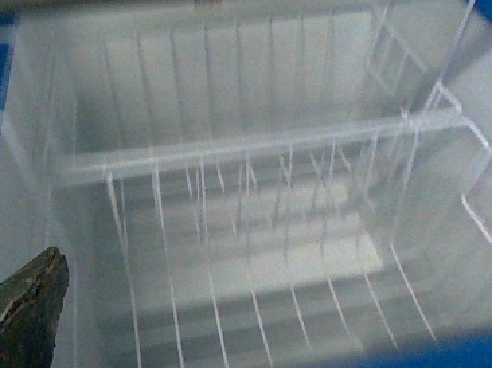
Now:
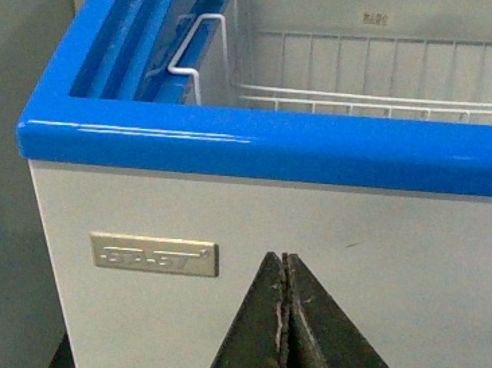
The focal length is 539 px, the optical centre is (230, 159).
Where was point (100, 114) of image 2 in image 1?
out of view
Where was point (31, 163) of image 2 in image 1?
out of view
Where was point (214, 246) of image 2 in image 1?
out of view
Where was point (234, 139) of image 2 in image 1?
out of view
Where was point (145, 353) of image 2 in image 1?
out of view
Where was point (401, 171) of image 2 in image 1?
out of view
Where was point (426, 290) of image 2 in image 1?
out of view
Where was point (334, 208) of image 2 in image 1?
out of view
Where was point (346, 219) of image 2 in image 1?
out of view
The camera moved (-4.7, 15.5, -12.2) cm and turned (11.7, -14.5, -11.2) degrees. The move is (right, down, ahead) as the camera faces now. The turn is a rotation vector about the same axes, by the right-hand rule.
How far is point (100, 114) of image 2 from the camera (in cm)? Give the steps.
In image 1: out of view, so can't triangulate
Depth: about 26.2 cm
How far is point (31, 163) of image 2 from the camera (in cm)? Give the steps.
In image 1: out of view, so can't triangulate
Depth: about 27.3 cm
